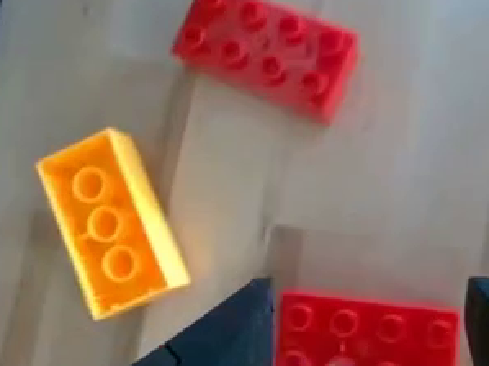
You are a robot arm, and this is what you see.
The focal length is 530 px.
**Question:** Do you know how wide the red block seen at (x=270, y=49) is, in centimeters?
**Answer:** 3.3

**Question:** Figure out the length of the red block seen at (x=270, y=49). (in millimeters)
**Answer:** 64

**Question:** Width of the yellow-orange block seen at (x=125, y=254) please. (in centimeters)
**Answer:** 3.6

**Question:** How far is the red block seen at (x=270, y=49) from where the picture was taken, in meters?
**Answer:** 0.194

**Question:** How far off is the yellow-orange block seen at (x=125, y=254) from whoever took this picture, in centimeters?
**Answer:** 19.6

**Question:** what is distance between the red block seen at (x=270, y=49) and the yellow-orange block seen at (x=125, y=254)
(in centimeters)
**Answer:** 9.3

